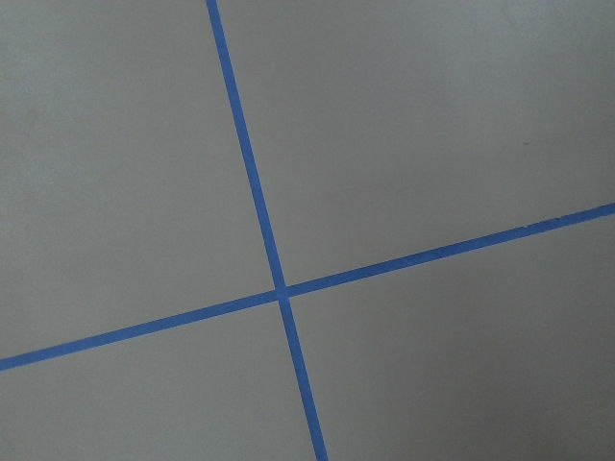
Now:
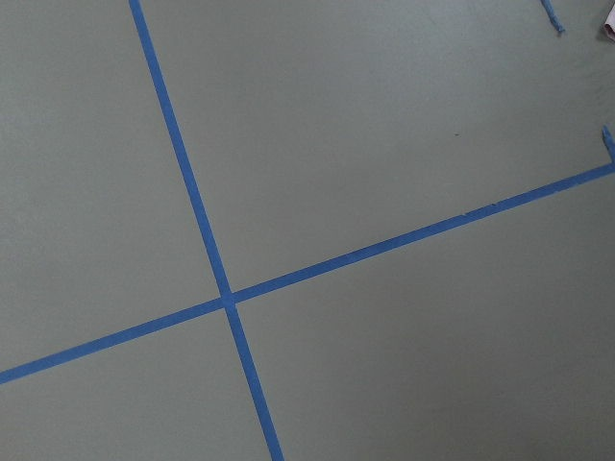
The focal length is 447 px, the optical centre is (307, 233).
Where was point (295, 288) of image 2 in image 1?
[348, 287]
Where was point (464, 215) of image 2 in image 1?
[526, 227]
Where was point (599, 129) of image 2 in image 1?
out of view
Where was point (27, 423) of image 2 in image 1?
[86, 393]
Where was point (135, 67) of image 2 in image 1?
[205, 55]
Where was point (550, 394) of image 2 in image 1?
[597, 414]
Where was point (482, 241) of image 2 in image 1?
[542, 255]
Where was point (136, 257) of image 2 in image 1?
[197, 244]
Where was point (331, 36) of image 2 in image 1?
[403, 32]
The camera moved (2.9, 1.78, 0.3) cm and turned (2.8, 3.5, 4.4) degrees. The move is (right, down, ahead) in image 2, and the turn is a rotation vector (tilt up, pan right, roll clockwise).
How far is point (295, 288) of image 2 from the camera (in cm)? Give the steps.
Same point in image 1: (348, 287)
Lens distortion: small
With the camera's turn undone = (348, 287) rotated by (-2.8, -3.5, -4.4) degrees = (326, 307)
Shift in x = 326 - 295 = 31 px
Pixels from centre = 326 - 307 = 19 px
Depth = (focal length * move right - pixels from centre * move ahead) / shift = (447 * 2.9 - 19 * 0.3) / 31 = (1296.3 - 5.7) / 31 = 1290.6 / 31 = 41.6 cm
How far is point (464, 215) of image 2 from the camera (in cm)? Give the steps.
Same point in image 1: (526, 227)
Lens distortion: small
With the camera's turn undone = (526, 227) rotated by (-2.8, -3.5, -4.4) degrees = (493, 233)
Shift in x = 493 - 464 = 29 px
Pixels from centre = 493 - 307 = 186 px
Depth = (focal length * move right - pixels from centre * move ahead) / shift = (447 * 2.9 - 186 * 0.3) / 29 = (1296.3 - 55.8) / 29 = 1240.5 / 29 = 42.8 cm
